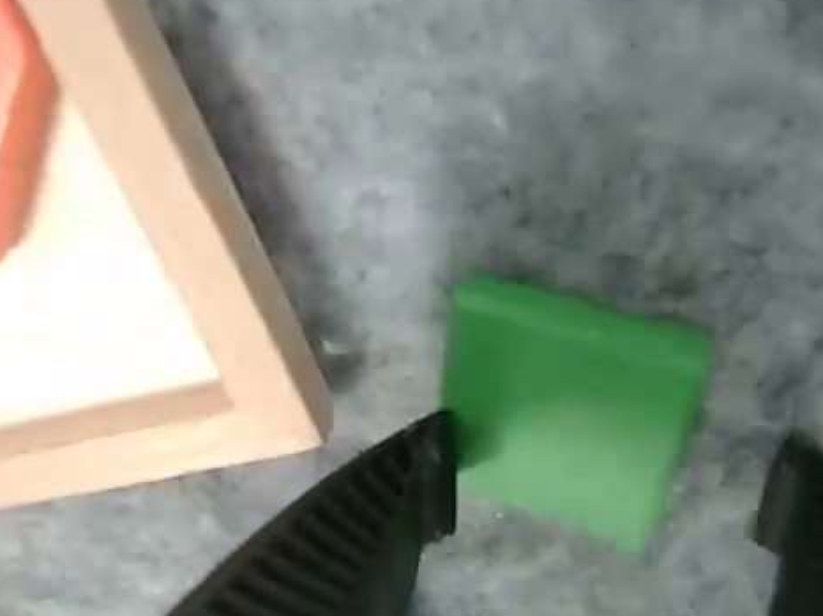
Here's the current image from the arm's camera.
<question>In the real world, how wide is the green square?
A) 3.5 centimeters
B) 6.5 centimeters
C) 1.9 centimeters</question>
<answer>A)</answer>
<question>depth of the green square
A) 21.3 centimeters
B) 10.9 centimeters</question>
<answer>B)</answer>
